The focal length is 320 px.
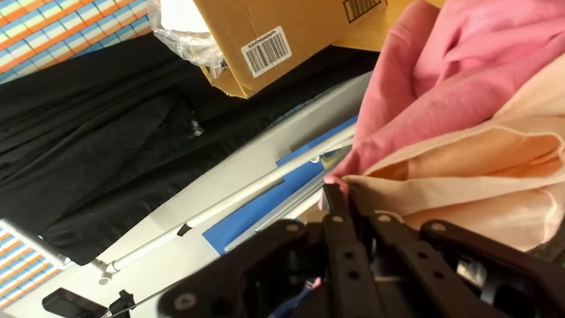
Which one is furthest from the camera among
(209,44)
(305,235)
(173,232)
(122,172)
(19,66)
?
(173,232)

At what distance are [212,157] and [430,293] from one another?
0.970 m

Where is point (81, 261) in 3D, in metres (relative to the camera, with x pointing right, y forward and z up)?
(-0.588, 0.944, -0.294)

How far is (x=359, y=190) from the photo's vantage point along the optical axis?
0.161 meters

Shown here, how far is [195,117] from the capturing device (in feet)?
2.880

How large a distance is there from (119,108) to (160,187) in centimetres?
29.3

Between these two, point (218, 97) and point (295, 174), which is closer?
point (218, 97)

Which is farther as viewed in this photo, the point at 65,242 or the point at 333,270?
the point at 65,242

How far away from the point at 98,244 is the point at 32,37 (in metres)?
0.571

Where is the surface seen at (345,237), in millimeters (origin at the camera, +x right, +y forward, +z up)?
(21, 111, -26)

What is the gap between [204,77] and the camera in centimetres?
82.3

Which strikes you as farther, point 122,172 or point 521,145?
point 122,172

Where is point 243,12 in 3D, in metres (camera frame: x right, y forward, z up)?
(-0.059, 0.479, 0.220)

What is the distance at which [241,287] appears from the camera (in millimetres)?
94

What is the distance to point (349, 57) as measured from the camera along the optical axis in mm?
1032

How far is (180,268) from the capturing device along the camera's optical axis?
1404 mm

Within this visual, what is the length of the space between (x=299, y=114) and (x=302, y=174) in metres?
0.288

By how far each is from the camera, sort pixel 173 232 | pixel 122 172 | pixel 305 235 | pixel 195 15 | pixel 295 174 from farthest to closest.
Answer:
pixel 295 174 → pixel 173 232 → pixel 122 172 → pixel 195 15 → pixel 305 235

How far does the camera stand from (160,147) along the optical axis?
2.830 ft

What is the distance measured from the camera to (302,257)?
121mm

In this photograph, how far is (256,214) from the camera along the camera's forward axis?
141.8cm

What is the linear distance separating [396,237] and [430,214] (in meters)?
0.057

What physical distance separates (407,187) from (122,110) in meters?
0.756
